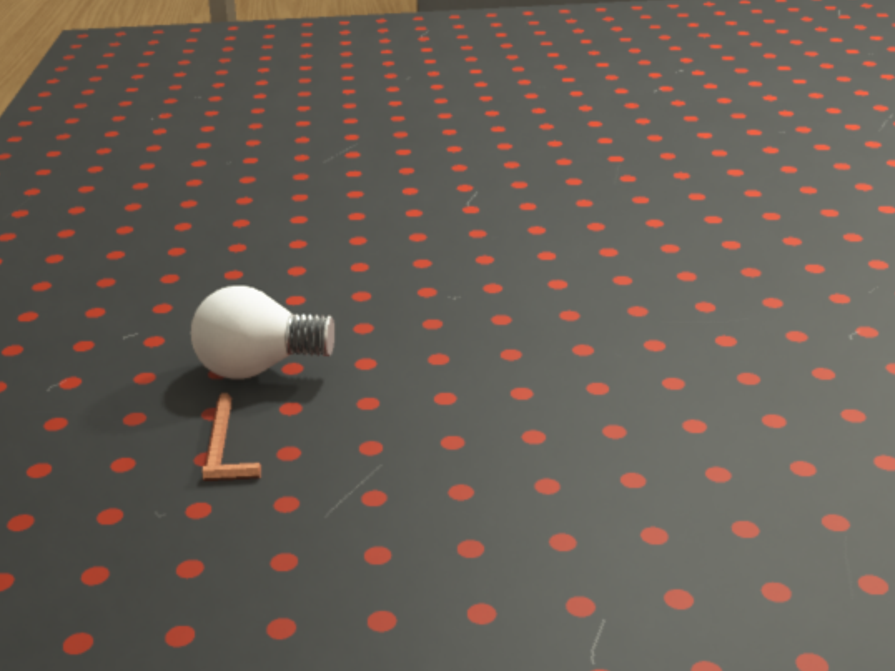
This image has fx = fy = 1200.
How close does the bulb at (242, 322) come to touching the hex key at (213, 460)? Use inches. 0.4
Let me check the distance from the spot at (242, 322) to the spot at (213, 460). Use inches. 2.5
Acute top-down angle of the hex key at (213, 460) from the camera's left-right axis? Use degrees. 86
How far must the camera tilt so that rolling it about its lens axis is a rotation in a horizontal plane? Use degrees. 60
